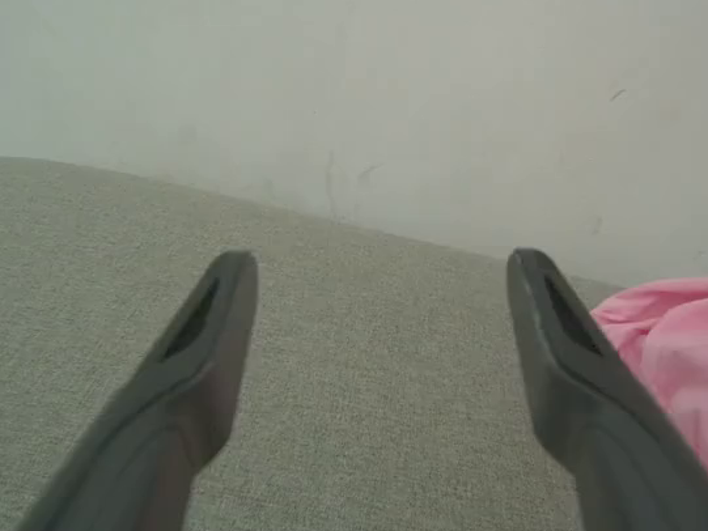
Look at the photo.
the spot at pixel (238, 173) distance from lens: 640 millimeters
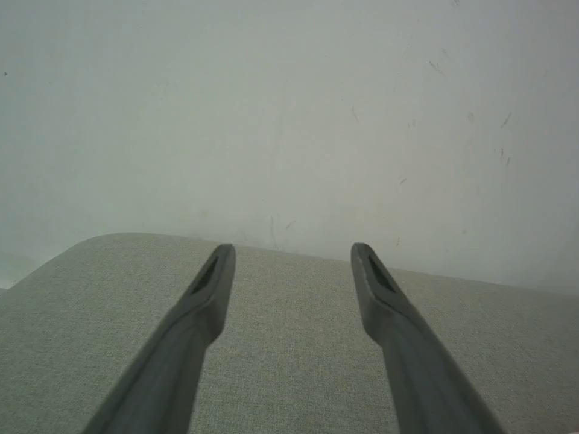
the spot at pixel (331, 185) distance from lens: 574 millimeters
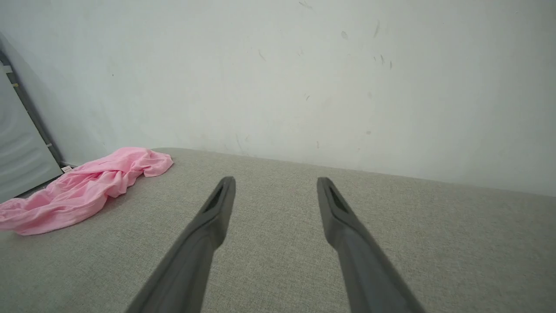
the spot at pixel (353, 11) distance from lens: 420 millimeters
